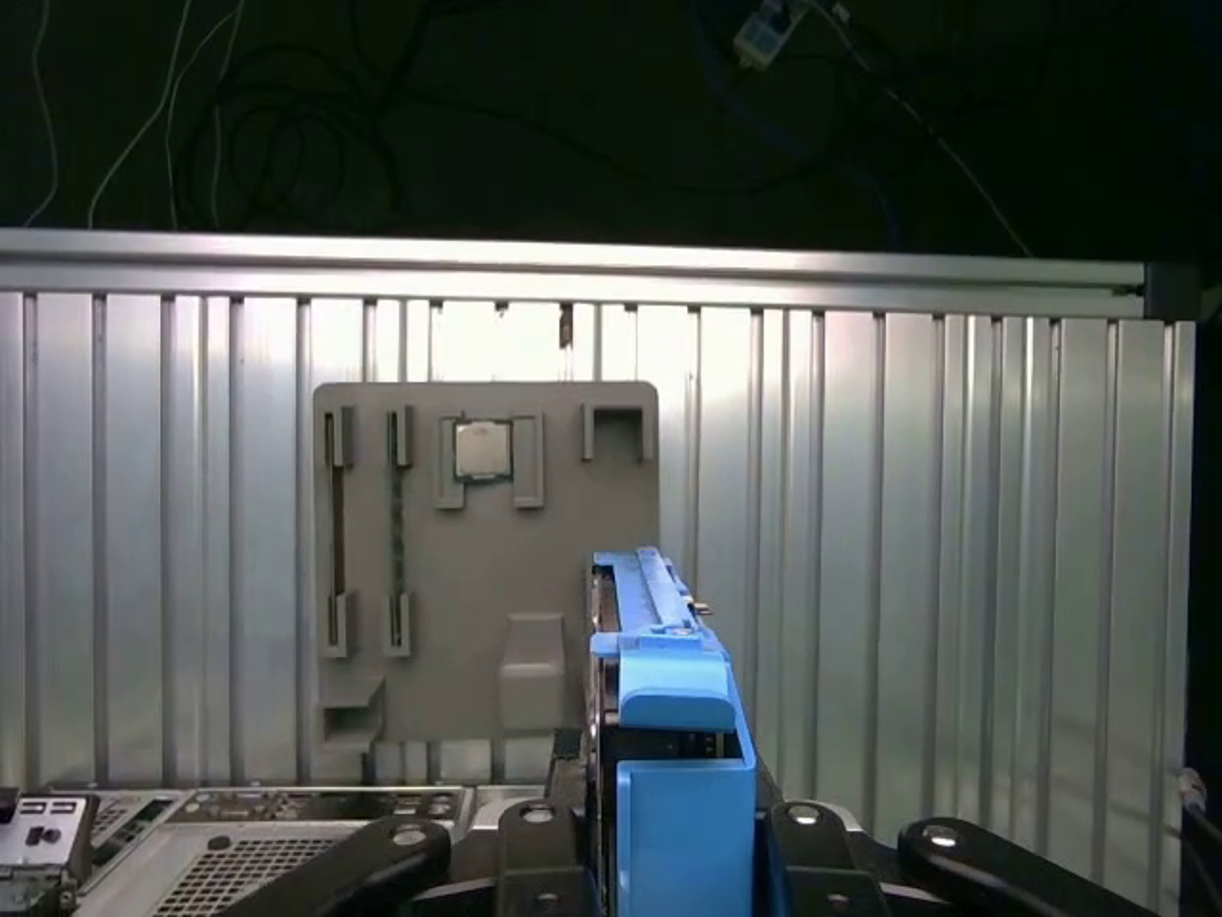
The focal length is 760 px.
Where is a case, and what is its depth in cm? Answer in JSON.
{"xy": [170, 862], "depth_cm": 36.3}
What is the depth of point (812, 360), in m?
0.479
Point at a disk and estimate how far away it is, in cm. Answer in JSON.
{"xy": [657, 747], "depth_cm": 11.7}
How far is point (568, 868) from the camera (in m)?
0.094
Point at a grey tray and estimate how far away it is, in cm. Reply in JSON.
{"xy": [384, 575], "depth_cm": 45.0}
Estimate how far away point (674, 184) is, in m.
1.295
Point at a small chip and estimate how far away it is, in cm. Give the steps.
Pixel: (482, 447)
Opposite edges: (483, 421), (483, 480)
Size in pixels = 480 - 421 = 59 px
True size: about 3.5 cm
Depth = focal length * true size / size in pixels = 760 * 3.5 / 59 = 45.1 cm
